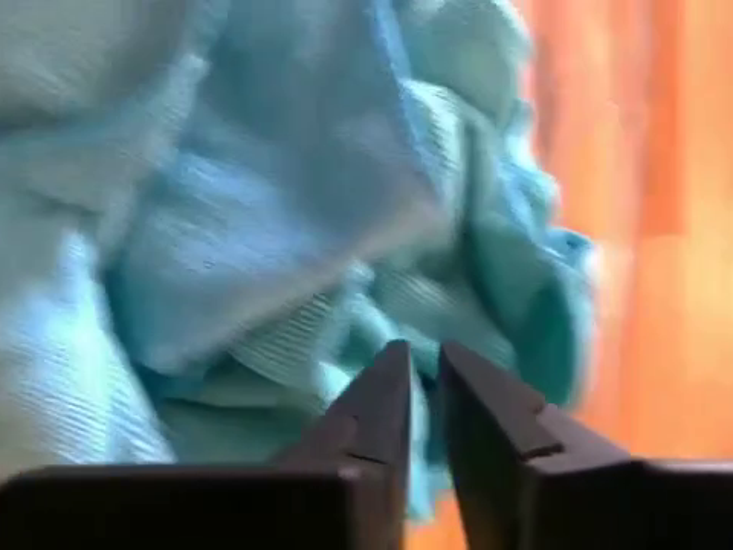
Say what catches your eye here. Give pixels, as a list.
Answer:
- teal towel (397,329)

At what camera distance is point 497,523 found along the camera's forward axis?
0.07 metres

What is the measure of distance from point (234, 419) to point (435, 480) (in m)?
0.07

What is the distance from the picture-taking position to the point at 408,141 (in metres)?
0.12

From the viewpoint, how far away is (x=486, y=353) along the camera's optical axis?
176 millimetres

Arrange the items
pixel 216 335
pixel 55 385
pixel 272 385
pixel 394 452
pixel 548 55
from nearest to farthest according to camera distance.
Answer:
pixel 394 452 < pixel 55 385 < pixel 216 335 < pixel 272 385 < pixel 548 55

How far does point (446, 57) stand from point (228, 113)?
0.225 feet

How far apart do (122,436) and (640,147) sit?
0.28 m

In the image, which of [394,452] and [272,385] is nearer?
[394,452]

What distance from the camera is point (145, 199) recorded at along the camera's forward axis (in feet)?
0.46

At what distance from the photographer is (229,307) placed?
139 millimetres

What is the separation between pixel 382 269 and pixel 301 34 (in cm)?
7.4

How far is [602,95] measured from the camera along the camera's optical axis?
0.850 feet

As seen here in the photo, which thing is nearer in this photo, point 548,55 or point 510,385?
point 510,385

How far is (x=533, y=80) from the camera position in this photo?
0.829ft

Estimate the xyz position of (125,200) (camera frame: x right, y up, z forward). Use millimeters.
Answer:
(-65, 20, 137)

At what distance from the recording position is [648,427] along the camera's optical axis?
0.956 feet

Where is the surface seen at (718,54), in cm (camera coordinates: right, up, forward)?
(19.4, 12.2, 26.5)
